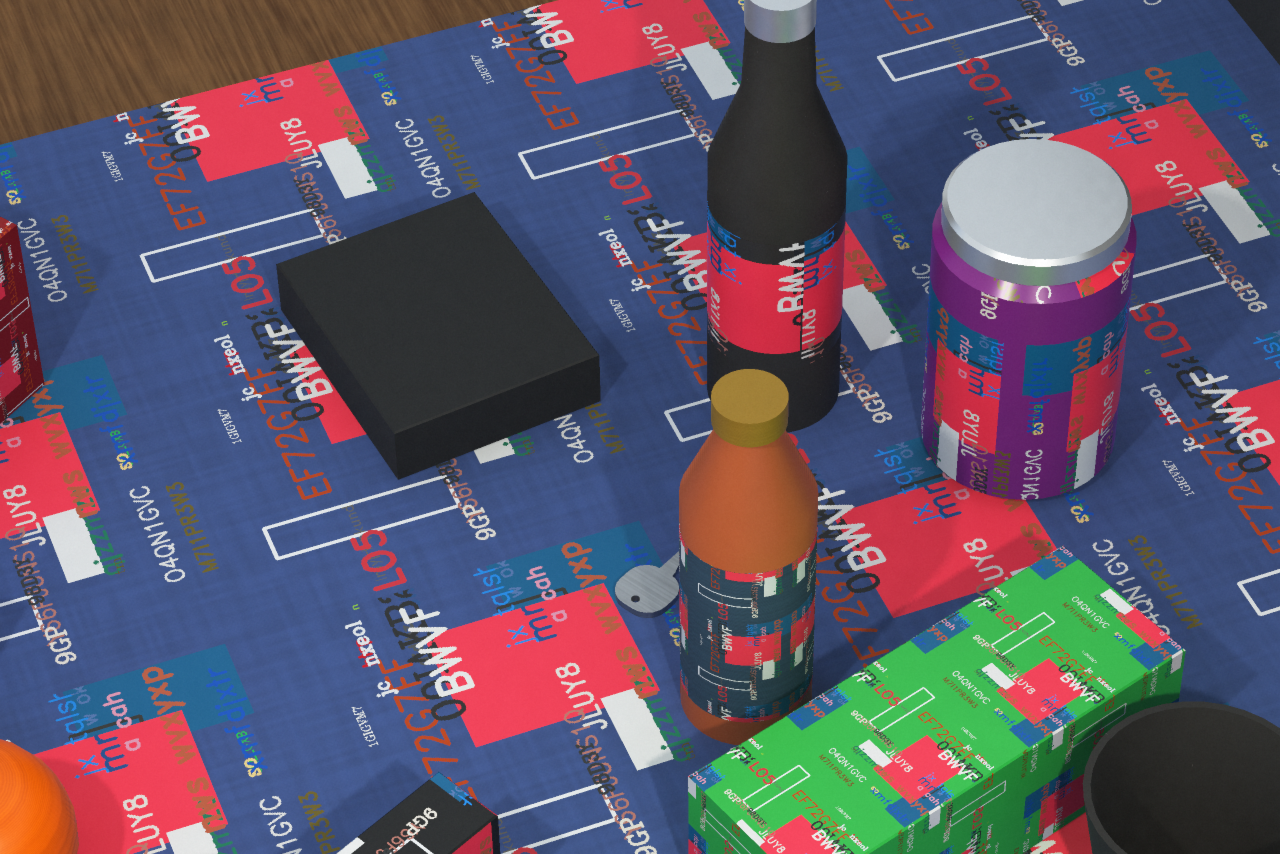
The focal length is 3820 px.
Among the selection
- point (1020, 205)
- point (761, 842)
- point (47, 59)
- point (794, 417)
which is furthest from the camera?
point (47, 59)

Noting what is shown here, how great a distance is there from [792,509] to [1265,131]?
463 mm

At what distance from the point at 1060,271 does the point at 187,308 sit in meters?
0.43

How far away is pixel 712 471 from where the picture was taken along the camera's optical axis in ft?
4.89

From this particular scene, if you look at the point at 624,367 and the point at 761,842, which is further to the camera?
the point at 624,367

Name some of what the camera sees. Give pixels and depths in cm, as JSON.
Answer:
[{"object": "jar", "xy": [1027, 319], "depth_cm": 159.3}, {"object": "key", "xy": [649, 589], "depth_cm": 163.9}]

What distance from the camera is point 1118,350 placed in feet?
5.37

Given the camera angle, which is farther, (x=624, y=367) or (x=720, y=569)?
(x=624, y=367)

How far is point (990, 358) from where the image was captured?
1.61 m

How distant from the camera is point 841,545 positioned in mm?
1661

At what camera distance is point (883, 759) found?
1.49 meters

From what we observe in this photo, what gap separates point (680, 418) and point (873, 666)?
23.0 centimetres

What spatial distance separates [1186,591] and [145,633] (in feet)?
1.47

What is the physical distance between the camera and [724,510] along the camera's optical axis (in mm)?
1491

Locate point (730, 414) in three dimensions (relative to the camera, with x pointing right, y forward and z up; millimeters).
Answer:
(35, 1468, 5)

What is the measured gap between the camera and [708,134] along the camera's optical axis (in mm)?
1851

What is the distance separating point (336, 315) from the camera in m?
1.72

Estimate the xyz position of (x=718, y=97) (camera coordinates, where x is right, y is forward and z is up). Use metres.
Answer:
(0.038, 1.870, 0.162)
